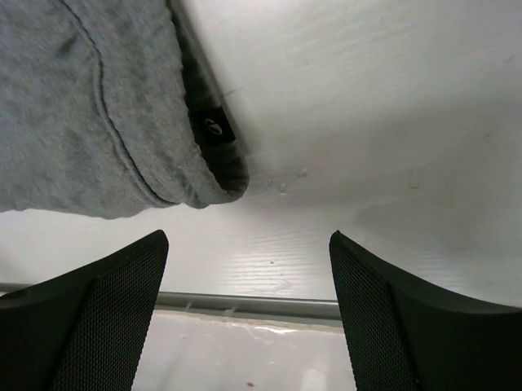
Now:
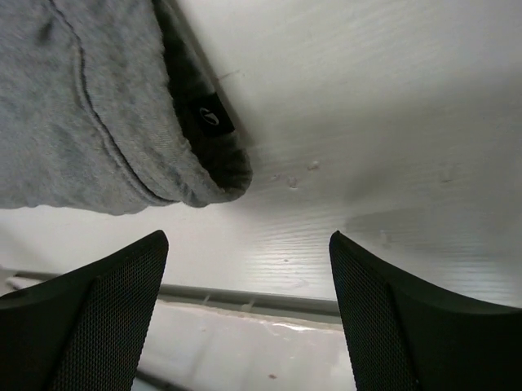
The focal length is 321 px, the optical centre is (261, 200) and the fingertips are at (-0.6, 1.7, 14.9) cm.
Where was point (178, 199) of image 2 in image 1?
[179, 200]
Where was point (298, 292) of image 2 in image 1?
[281, 293]
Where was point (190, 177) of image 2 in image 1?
[197, 178]
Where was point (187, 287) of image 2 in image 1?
[169, 294]
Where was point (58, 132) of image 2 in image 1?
[70, 135]
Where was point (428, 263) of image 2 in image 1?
[399, 262]
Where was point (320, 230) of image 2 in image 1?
[306, 232]
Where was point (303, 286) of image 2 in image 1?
[286, 287]
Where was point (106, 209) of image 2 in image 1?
[102, 212]
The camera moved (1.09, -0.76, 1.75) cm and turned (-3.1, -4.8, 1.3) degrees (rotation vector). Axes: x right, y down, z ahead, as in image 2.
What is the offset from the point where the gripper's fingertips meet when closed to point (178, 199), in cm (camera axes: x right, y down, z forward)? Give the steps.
In image 1: (179, 200)
Lens distortion: small
Corrected for the turn = (179, 200) rotated by (3.1, 4.8, -1.3) degrees = (207, 184)
Parallax in x = 207 - 178 = 29 px
Pixels from centre = 207 - 261 = -54 px
Depth = (focal length · move right - pixels from centre · move ahead) / parallax = (321 · 1.09 - (-54) · 1.75) / 29 = (349.89 - (-94.5)) / 29 = 444.39 / 29 = 15.3 cm
Right of the camera = (x - centre x) · depth / focal length = (178 - 261) · 15.3 / 321 = -4.0 cm
Down from the camera = (y - centre y) · depth / focal length = (199 - 200) · 15.3 / 321 = 0.0 cm
Offset = (right, down, depth) - fingertips = (-4.0, 0.0, 15.3) - (-0.6, 1.7, 14.9) = (-3.4, -1.7, 0.4) cm
Between the fingers? no
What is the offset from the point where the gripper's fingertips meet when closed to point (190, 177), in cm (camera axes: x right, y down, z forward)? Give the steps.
In image 1: (197, 178)
Lens distortion: small
Corrected for the turn = (197, 178) rotated by (3.1, 4.8, -1.3) degrees = (224, 162)
Parallax in x = 224 - 190 = 34 px
Pixels from centre = 224 - 261 = -37 px
Depth = (focal length · move right - pixels from centre · move ahead) / parallax = (321 · 1.09 - (-37) · 1.75) / 34 = (349.89 - (-64.75)) / 34 = 414.64 / 34 = 12.2 cm
Right of the camera = (x - centre x) · depth / focal length = (190 - 261) · 12.2 / 321 = -2.7 cm
Down from the camera = (y - centre y) · depth / focal length = (177 - 200) · 12.2 / 321 = -0.9 cm
Offset = (right, down, depth) - fingertips = (-2.7, -0.9, 12.2) - (-0.6, 1.7, 14.9) = (-2.1, -2.6, -2.7) cm
Between the fingers? no
